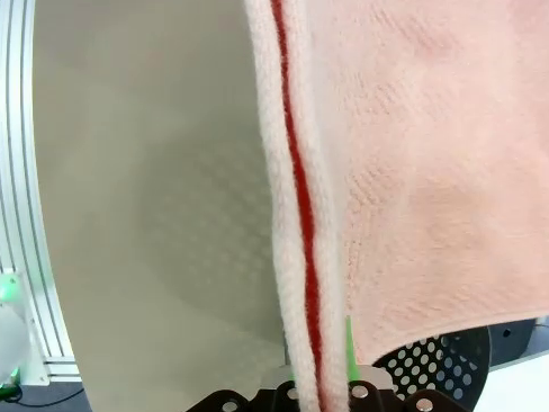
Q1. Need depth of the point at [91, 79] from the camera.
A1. 0.472 meters

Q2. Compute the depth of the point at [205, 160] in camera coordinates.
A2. 0.513 meters

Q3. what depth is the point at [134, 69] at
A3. 0.478 meters

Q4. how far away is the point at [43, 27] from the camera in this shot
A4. 0.447 meters

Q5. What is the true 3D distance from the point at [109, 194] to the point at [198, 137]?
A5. 0.138 meters

